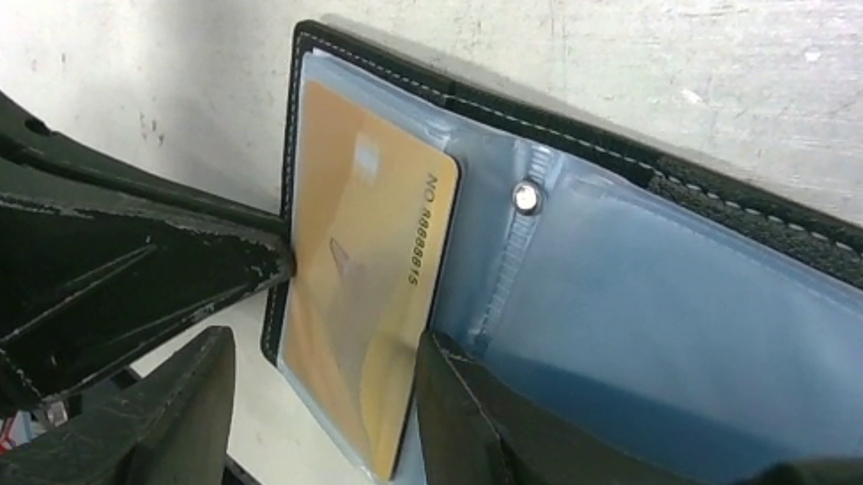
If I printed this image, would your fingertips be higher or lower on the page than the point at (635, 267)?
Lower.

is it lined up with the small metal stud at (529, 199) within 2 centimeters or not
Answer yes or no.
No.

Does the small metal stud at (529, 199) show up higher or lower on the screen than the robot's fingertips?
Higher.

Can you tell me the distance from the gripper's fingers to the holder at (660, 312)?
Approx. 6.8 centimeters.

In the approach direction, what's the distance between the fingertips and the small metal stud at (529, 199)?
Approx. 0.6 centimeters.

